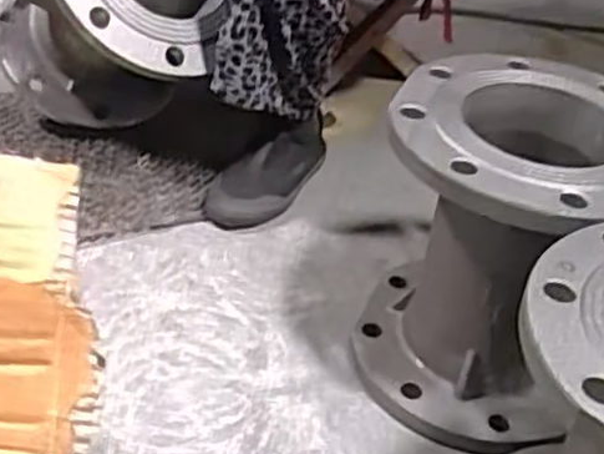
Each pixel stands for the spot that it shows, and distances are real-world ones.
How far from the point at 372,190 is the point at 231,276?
0.235 m

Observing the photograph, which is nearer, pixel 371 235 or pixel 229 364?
pixel 229 364

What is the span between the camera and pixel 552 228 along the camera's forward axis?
66.7cm

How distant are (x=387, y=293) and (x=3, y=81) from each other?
66.5 centimetres

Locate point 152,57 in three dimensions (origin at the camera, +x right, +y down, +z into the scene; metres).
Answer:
(-0.172, -0.194, 1.022)

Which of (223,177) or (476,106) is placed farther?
(223,177)

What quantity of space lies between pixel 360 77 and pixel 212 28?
0.430 metres

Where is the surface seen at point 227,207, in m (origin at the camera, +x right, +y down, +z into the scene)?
(-0.094, -0.024, 1.112)

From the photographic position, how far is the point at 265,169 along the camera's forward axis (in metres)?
1.125

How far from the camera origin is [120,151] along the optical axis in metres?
1.252

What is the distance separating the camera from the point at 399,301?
0.970m

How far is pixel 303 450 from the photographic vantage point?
845 mm

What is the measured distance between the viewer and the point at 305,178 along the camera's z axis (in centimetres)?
115.3

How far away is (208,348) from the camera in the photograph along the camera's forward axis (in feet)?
3.120

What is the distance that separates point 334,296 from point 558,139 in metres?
0.334

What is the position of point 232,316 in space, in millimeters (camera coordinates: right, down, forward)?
(-79, 101, 994)

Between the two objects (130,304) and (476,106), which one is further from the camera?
(130,304)

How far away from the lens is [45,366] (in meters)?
0.402

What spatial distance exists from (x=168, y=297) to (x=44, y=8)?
0.429m

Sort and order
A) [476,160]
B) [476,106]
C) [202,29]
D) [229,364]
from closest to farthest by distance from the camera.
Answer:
[476,160] < [476,106] < [229,364] < [202,29]

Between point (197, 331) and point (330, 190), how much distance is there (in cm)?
29.2

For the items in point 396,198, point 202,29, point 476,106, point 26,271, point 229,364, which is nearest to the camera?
point 26,271

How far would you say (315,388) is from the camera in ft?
2.979
